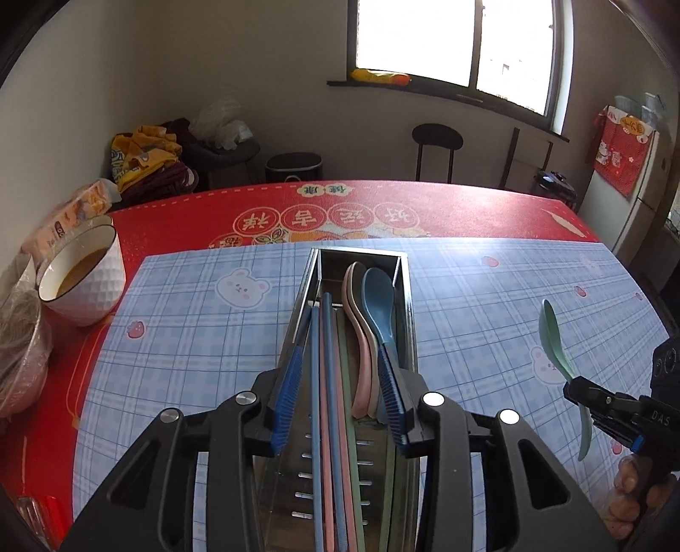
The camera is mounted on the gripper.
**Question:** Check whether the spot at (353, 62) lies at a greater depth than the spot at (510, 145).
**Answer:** No.

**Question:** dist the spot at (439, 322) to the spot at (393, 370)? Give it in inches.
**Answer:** 7.0in.

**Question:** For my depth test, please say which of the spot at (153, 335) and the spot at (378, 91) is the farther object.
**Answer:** The spot at (378, 91).

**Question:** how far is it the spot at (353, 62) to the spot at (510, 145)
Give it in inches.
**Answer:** 38.1in.

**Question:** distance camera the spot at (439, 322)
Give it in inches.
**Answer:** 9.8in.

